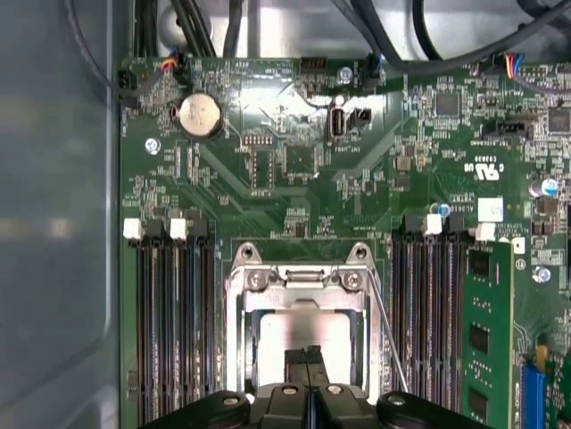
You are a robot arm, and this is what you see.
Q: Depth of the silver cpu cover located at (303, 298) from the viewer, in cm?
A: About 16.8 centimeters.
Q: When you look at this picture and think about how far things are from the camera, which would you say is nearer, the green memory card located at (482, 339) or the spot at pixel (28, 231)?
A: The closer one is the spot at pixel (28, 231).
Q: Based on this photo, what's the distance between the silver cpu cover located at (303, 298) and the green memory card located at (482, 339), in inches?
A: That's roughly 3.2 inches.
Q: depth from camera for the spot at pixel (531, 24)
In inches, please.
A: Around 6.3 inches.
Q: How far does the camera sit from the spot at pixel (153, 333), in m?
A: It's roughly 0.172 meters from the lens.
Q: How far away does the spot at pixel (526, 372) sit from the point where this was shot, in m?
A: About 0.174 meters from the camera.
